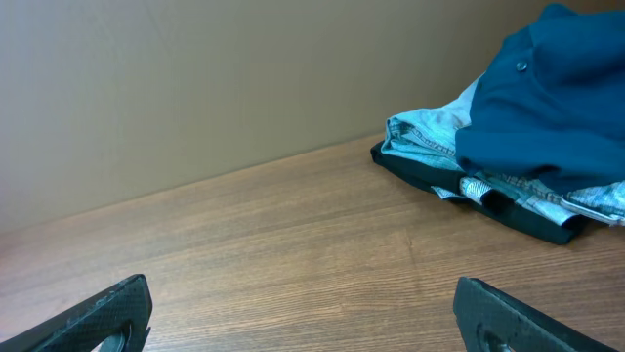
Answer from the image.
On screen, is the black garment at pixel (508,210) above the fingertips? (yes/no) yes
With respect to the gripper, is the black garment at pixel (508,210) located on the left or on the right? right
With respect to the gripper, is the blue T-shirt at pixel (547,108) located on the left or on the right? right
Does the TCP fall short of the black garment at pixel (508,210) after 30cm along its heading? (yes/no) no
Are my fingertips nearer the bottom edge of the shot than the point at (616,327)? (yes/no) no
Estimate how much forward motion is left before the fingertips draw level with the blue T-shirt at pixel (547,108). about 208mm
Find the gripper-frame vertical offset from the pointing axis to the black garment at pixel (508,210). down by 89mm
